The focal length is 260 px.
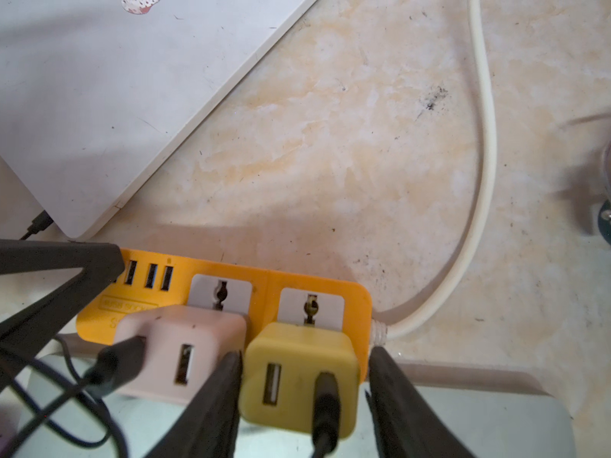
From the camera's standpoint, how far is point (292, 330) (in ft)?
0.370

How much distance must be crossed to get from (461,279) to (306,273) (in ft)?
0.321

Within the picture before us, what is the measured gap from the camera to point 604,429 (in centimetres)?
14.4

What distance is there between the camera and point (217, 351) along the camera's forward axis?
0.092m

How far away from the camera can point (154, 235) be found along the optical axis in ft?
0.587

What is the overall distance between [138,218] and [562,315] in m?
0.280

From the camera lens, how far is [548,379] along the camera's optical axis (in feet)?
0.493

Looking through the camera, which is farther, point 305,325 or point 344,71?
point 344,71

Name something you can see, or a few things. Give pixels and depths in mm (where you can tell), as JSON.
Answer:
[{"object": "pink charger", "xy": [179, 348], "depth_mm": 91}, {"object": "yellow charger", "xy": [300, 377], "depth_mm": 87}, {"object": "marbled tabletop", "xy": [330, 118], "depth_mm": 189}, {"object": "black cable", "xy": [326, 405]}, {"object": "white cord", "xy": [490, 159]}, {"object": "orange power strip", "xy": [267, 285], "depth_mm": 138}]

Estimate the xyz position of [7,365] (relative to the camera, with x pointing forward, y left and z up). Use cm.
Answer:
(10.1, 11.8, -5.0)

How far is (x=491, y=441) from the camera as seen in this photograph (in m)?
0.134

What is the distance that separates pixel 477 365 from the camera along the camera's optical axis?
15.3 cm

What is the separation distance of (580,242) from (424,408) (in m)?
0.173

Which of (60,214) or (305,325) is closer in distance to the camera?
(305,325)

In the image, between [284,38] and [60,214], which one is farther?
[284,38]

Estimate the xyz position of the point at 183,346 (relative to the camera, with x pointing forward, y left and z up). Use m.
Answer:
(0.092, 0.044, -0.039)

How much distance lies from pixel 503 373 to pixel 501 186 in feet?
0.355

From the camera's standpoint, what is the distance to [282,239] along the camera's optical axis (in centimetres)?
17.4
